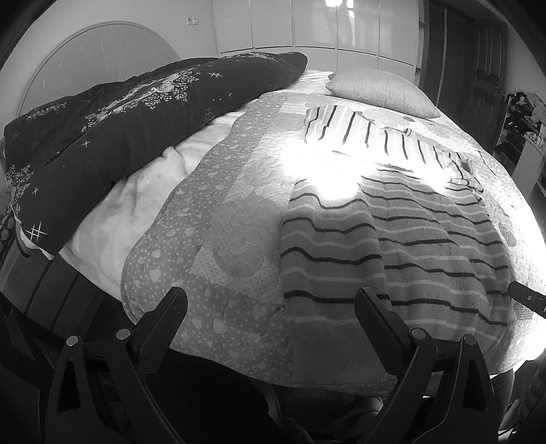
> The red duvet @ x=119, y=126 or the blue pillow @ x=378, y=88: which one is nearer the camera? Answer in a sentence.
Comparing how far the red duvet @ x=119, y=126 and the blue pillow @ x=378, y=88 are from the camera, the nearer is the red duvet.
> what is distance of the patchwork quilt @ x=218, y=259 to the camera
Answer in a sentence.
The range from the camera to the patchwork quilt @ x=218, y=259 is 8.5 inches.
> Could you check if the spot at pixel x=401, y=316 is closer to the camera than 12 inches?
Yes
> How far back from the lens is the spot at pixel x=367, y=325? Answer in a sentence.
The camera sees the spot at pixel x=367, y=325 at a depth of 3.5 inches.
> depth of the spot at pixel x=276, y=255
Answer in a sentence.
The depth of the spot at pixel x=276, y=255 is 8.5 inches.
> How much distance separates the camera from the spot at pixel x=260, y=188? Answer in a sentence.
Relative to the camera, the spot at pixel x=260, y=188 sits at a depth of 11.9 inches.
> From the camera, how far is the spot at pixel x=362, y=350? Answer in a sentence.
The depth at the spot at pixel x=362, y=350 is 5.6 inches.
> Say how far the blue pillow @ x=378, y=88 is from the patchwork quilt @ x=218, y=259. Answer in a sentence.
The blue pillow @ x=378, y=88 and the patchwork quilt @ x=218, y=259 sit about 28.8 inches from each other.
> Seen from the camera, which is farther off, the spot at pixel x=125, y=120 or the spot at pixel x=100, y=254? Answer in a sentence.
Of the pair the spot at pixel x=125, y=120 and the spot at pixel x=100, y=254, the one farther out is the spot at pixel x=125, y=120.
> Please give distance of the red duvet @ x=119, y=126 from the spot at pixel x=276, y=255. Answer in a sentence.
The straight-line distance between the red duvet @ x=119, y=126 and the spot at pixel x=276, y=255 is 15.4 inches.
